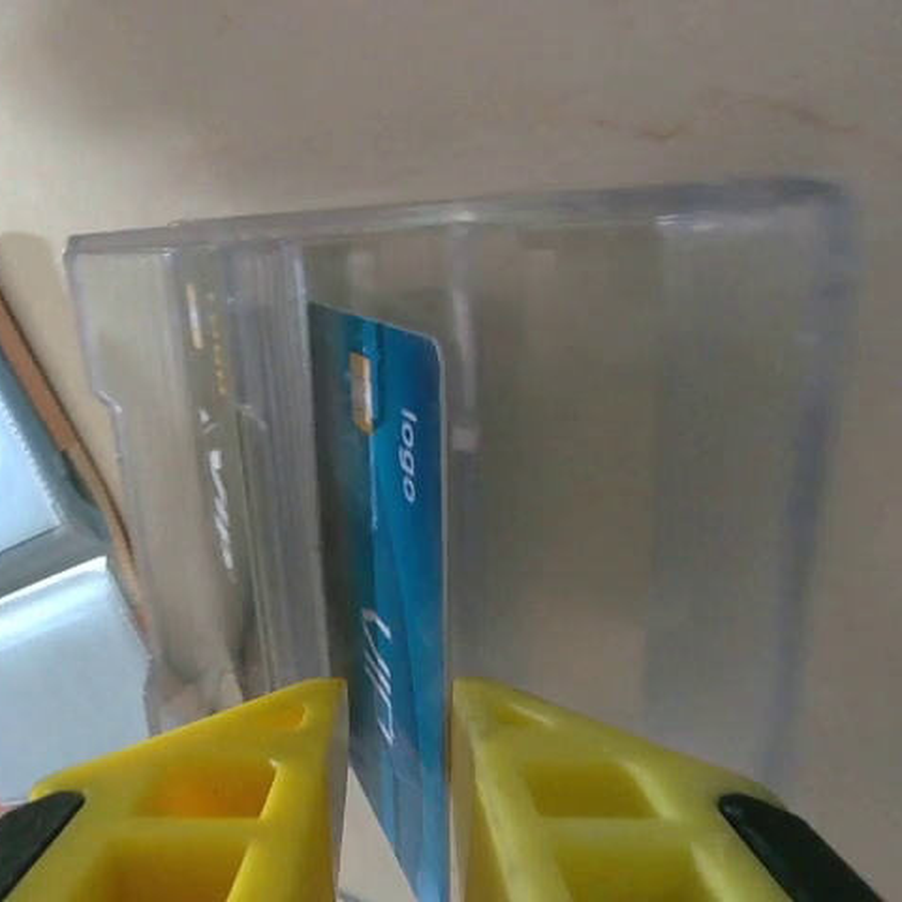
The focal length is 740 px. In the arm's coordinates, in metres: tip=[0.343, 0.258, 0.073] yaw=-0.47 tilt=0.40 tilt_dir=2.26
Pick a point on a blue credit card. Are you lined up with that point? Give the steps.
Blue credit card: at (388, 545)
Going straight down, the gripper lands at: (435, 656)
Gap right in the picture: about -0.009 m
Gap up in the picture: about 0.015 m
Picture right, in the arm's axes = (cos(yaw), sin(yaw)) = (cos(-0.47), sin(-0.47)) = (0.892, -0.453)
Picture up, in the arm's axes = (-sin(yaw), cos(yaw)) = (0.453, 0.892)
Move = gap right * picture right + gap up * picture up = -0.009 * (0.892, -0.453) + 0.015 * (0.453, 0.892) = (-0.001, 0.017) m
Target = tip + move = (0.343, 0.258) + (-0.001, 0.017) = (0.342, 0.275) m
Length of the move = sqrt((-0.001)^2 + 0.017^2) = 0.017 m
Lined up (within 0.02 m)? 0.017 < 0.02, so yes
